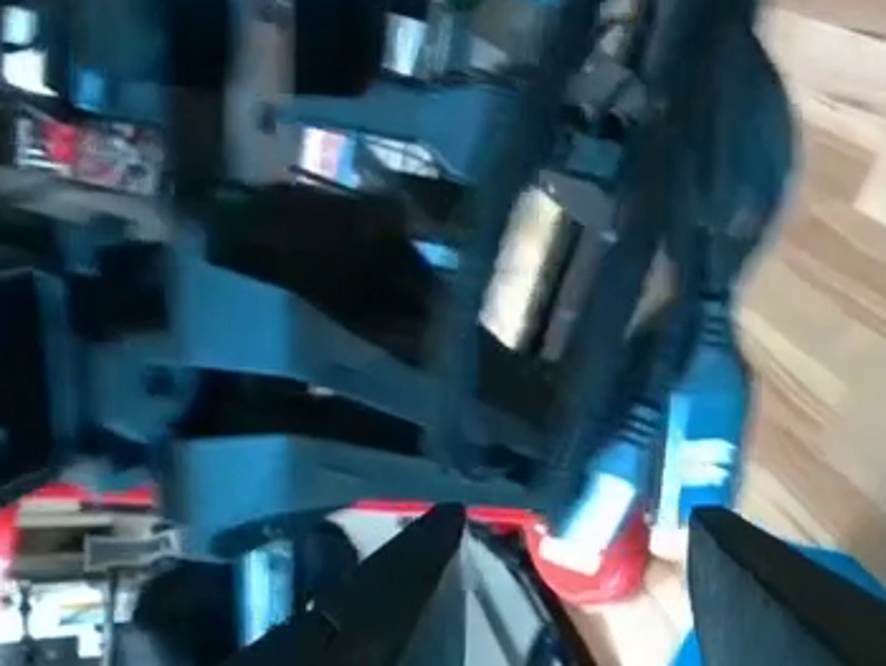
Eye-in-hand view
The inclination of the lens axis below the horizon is 23°.
